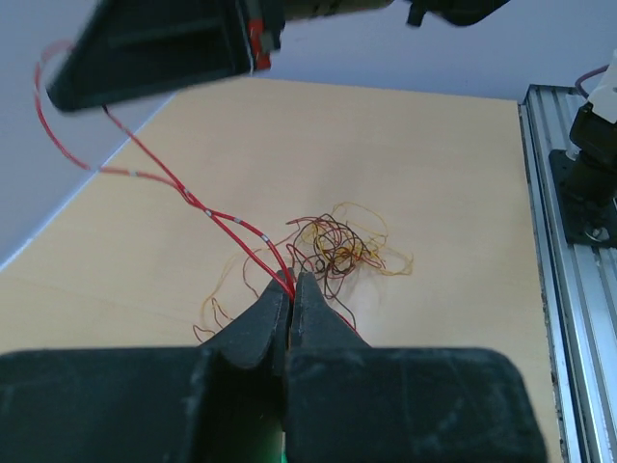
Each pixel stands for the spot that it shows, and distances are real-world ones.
The spot at (495, 231) and the spot at (451, 341) are 0.188 meters apart.
The spot at (229, 287) and the spot at (409, 290) are 0.226 meters apart.
The spot at (564, 391) and the spot at (282, 231) are 0.378 meters apart.
